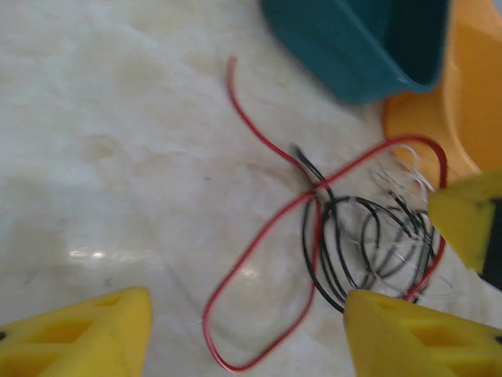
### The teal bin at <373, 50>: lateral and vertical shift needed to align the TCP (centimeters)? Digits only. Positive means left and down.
-8.3, -6.6

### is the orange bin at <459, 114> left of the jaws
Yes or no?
no

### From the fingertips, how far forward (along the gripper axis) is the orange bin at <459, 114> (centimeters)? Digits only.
34.2

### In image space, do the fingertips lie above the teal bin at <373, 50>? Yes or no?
no

